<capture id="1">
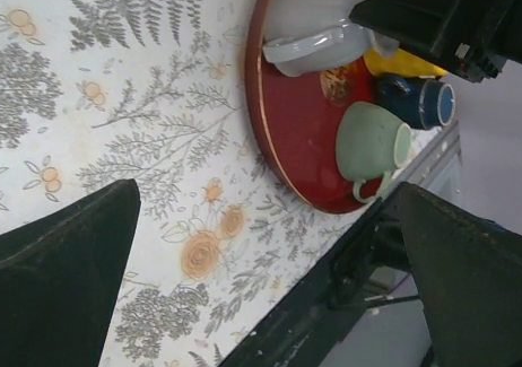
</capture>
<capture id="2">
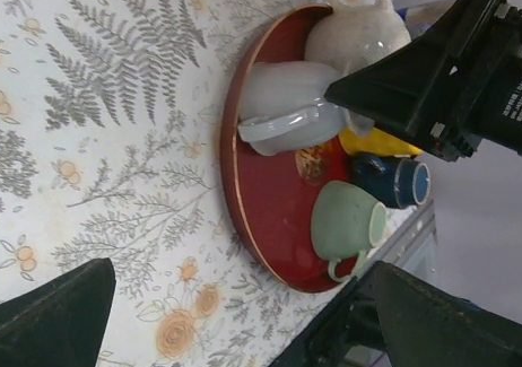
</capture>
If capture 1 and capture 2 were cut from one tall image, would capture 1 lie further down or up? Down.
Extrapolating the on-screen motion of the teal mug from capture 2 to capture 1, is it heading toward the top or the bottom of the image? The top.
